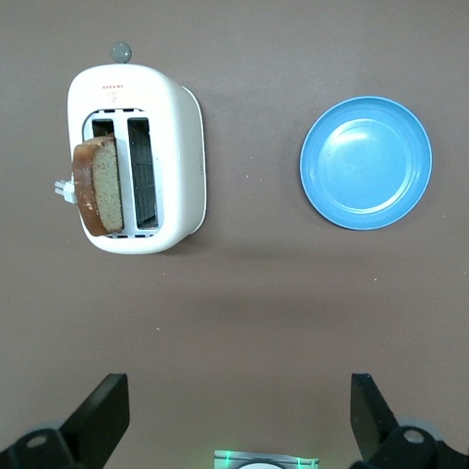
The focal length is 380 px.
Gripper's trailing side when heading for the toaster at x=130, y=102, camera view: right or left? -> right
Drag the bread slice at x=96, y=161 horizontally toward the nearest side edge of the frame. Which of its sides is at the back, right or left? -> right
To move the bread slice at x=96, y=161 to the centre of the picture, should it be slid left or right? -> right
